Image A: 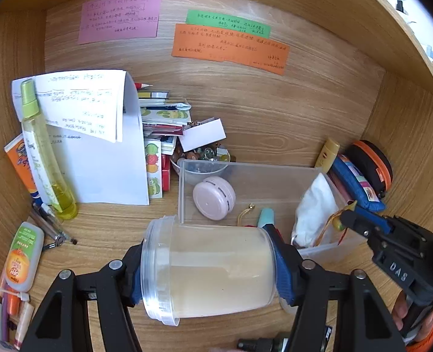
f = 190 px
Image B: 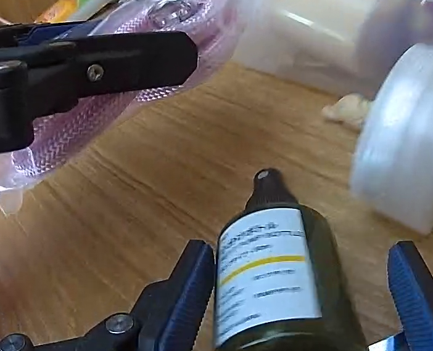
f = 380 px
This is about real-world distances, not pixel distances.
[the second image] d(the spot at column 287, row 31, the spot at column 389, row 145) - 10.3 cm
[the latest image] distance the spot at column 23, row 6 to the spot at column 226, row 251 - 39.1 cm
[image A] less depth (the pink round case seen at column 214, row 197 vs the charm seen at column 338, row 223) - the charm
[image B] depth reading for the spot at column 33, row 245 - 19.3 cm
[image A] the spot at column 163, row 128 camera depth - 22.7 cm
